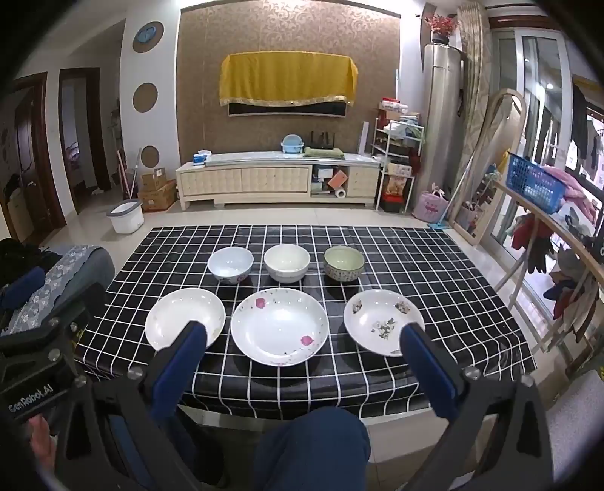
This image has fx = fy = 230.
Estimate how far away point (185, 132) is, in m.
1.752
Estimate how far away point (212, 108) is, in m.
1.678
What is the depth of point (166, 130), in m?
1.683
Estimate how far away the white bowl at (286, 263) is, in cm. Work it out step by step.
Physical span: about 10.8 cm
Edge pixels: (264, 263), (309, 263)
Apparent span = 309 - 264 = 45 px
Distance from the camera = focal length * physical span / apparent span = 230 * 10.8 / 45 = 55.2 cm
